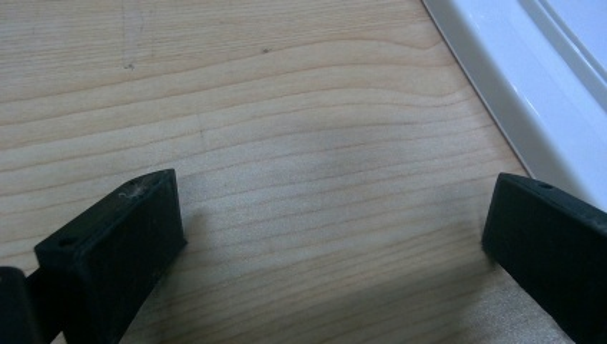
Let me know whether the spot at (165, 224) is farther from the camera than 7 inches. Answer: Nope
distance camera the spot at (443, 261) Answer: About 9 centimeters.
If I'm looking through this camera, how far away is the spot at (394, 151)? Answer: 11 centimeters or so.
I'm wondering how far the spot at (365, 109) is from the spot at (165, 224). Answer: I get 8 centimeters.
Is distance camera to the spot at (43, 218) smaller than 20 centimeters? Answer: Yep
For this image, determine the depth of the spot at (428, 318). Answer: I'd say 9 centimeters.
